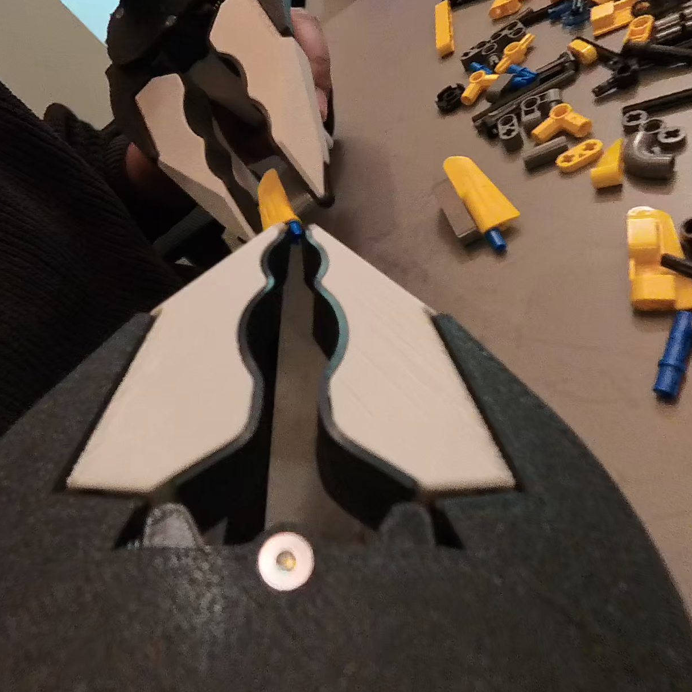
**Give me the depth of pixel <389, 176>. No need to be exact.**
Pixel <389, 176> is at a depth of 23 cm.

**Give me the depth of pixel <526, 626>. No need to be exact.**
Pixel <526, 626> is at a depth of 6 cm.

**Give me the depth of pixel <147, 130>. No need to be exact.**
Pixel <147, 130> is at a depth of 17 cm.

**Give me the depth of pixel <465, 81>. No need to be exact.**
Pixel <465, 81> is at a depth of 23 cm.

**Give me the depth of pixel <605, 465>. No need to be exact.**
Pixel <605, 465> is at a depth of 13 cm.

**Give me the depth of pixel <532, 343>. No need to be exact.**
Pixel <532, 343> is at a depth of 16 cm.

